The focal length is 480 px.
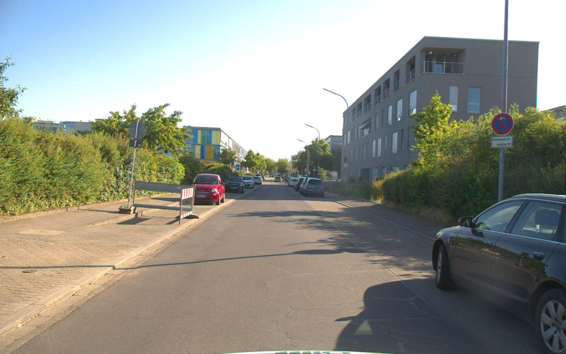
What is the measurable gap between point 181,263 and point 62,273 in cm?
199

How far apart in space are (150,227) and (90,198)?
4.80m

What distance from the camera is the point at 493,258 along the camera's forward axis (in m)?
5.59

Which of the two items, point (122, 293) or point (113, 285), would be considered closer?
point (122, 293)

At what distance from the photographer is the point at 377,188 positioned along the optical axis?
34341mm

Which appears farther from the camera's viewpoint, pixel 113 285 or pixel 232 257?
pixel 232 257

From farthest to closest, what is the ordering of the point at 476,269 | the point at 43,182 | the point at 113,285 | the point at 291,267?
the point at 43,182 → the point at 291,267 → the point at 113,285 → the point at 476,269

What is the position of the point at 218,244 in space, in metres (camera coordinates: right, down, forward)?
(-1.57, 1.53, 10.83)

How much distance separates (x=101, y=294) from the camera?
20.0 feet

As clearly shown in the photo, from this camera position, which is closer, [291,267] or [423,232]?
[291,267]

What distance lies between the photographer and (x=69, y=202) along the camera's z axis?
15.3m

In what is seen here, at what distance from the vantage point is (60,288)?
620 centimetres

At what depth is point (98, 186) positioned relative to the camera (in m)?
17.5

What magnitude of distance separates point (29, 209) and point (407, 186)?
16669mm

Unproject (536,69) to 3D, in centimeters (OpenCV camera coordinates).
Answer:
(2504, -1008, 4795)

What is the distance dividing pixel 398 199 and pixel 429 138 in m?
5.26

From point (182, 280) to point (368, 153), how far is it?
6889 cm

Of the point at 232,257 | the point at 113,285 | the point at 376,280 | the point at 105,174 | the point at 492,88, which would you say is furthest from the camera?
the point at 492,88

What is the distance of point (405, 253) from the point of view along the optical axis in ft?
34.1

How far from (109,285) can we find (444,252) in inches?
191

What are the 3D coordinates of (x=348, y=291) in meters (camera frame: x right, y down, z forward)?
(0.82, 1.53, 6.50)

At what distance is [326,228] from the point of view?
14.6 m

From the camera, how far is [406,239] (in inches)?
505
